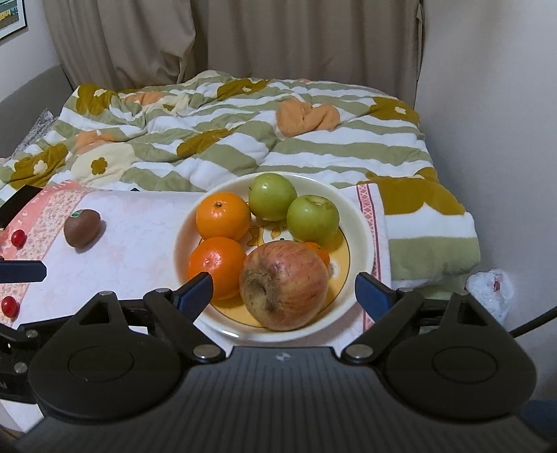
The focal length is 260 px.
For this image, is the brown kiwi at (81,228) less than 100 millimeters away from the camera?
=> nope
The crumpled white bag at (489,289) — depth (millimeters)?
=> 471 millimeters
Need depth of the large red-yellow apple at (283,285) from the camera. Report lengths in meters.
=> 0.173 meters
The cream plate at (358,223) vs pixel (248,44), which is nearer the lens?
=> the cream plate at (358,223)
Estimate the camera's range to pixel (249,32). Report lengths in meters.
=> 1.096 meters
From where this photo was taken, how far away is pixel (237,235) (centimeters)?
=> 25.9 centimeters
